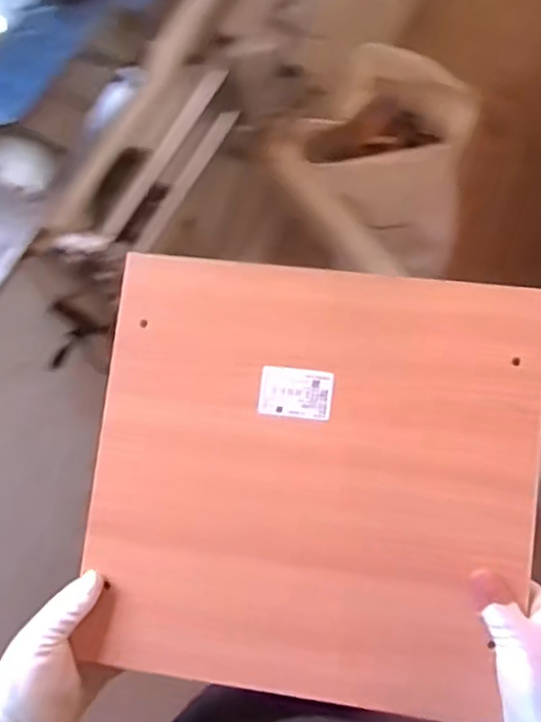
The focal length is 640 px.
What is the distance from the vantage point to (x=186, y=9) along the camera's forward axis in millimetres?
803

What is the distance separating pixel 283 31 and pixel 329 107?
31.1cm

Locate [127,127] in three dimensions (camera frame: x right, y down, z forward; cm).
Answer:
(-17.4, -28.5, 79.4)

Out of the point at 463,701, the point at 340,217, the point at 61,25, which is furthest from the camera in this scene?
the point at 340,217

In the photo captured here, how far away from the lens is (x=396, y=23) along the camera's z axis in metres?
1.596

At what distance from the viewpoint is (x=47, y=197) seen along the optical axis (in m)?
0.734

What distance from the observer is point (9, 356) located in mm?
1549

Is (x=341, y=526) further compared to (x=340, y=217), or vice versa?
(x=340, y=217)

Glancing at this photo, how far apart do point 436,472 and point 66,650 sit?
33.0 cm

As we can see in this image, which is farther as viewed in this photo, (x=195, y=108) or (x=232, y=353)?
(x=195, y=108)

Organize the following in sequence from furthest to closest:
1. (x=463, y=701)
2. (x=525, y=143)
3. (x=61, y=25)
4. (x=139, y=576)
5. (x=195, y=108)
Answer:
(x=525, y=143) > (x=195, y=108) > (x=61, y=25) > (x=139, y=576) > (x=463, y=701)

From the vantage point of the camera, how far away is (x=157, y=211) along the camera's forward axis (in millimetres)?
873

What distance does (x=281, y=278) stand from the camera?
21.01 inches

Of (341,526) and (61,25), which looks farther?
(61,25)

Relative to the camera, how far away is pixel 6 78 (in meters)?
0.710

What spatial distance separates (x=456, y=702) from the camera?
49.3cm

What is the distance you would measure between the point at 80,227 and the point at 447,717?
63.6 cm

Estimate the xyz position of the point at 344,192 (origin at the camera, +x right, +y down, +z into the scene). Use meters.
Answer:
(0.131, -0.297, 1.122)

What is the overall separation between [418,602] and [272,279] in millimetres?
288

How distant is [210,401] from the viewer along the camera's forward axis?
54.5 cm

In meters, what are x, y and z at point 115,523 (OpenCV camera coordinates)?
(-0.129, 0.136, 0.550)

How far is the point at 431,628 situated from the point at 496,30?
1737 mm

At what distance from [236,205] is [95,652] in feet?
2.155
